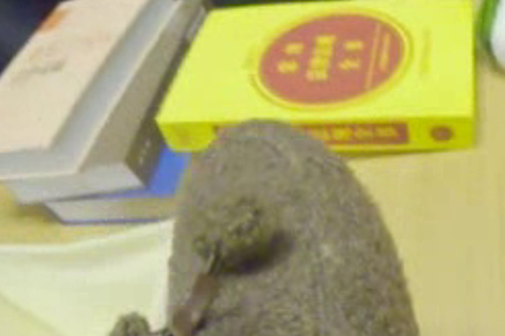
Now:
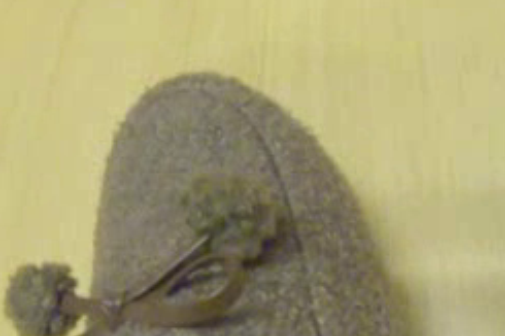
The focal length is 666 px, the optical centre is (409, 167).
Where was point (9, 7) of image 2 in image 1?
[434, 208]
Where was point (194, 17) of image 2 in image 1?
out of view
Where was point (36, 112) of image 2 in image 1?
out of view
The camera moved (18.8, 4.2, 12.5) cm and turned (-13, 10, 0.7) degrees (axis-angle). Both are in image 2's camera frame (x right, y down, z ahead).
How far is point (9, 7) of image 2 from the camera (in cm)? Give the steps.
Match in image 1: (434, 208)
Lens distortion: too large to triangulate
Depth by eye ≈ 35.7 cm
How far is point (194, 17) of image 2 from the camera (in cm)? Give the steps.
Match in image 1: out of view, so can't triangulate
Depth by eye ≈ 32.5 cm
